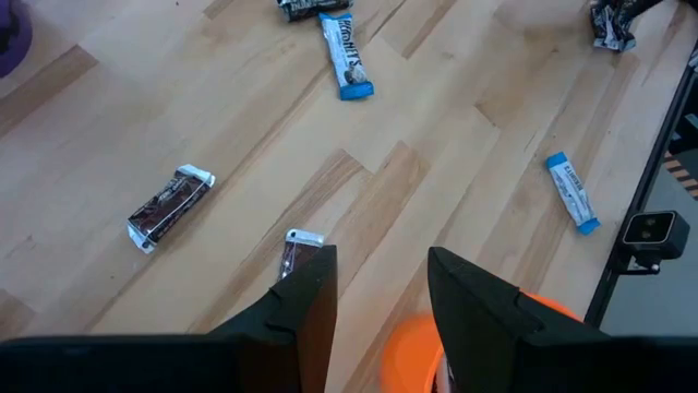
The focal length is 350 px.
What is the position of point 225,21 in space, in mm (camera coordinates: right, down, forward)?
(-118, -167, 328)

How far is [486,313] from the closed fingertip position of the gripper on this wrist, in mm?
44

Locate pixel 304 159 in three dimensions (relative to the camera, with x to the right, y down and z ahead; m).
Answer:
(-0.043, -0.036, 0.322)

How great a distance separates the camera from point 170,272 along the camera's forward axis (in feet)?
0.901

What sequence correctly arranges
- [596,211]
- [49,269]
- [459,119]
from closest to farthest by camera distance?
[49,269], [459,119], [596,211]

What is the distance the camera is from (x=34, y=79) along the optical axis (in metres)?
0.274

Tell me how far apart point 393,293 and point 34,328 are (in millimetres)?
270

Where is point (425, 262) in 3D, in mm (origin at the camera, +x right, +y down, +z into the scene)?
(70, 59, 336)

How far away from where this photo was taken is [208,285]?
280mm

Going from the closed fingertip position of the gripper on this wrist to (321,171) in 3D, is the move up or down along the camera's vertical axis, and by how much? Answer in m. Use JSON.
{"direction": "up", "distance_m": 0.045}

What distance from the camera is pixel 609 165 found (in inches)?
16.87

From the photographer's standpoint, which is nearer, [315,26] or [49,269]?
[49,269]

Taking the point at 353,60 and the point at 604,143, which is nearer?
the point at 353,60

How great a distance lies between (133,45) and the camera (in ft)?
0.985

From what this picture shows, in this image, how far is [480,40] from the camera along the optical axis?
1.346 ft

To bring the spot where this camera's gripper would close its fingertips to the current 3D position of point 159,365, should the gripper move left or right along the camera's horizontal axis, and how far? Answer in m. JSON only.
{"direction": "left", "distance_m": 0.030}

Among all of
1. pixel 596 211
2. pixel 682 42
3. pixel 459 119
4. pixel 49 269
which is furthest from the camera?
pixel 682 42

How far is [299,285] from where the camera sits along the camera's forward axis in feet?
0.254

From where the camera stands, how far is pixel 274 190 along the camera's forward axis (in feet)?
1.015

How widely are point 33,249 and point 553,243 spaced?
0.468 metres

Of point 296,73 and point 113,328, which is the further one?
point 296,73

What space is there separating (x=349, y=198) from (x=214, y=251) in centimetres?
12.5

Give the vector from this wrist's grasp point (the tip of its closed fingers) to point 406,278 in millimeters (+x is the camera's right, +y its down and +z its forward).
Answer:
(40, 54, 217)

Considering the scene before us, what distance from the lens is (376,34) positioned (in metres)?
0.371

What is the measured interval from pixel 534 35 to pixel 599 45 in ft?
0.327

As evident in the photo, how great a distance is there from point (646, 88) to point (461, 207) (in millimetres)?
351

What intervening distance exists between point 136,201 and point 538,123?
419 millimetres
